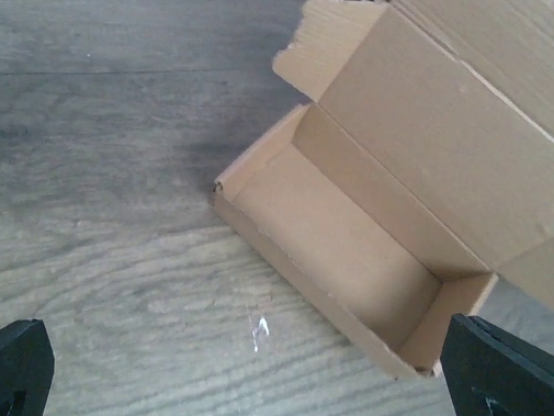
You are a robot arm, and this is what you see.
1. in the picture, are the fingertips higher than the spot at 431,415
Yes.
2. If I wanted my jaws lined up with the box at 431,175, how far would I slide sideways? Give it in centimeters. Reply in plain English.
Laterally, the box at 431,175 lies away from the gripper tips by 12.7 cm to the right.
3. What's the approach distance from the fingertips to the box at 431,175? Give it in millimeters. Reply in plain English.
The approach depth from the fingertips to the box at 431,175 is about 197 mm.
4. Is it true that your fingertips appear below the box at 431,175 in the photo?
Yes.
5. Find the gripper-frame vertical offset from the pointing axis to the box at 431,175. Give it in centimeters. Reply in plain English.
The gripper's vertical error to the box at 431,175, expressed in its own frame, is 4.4 cm down.
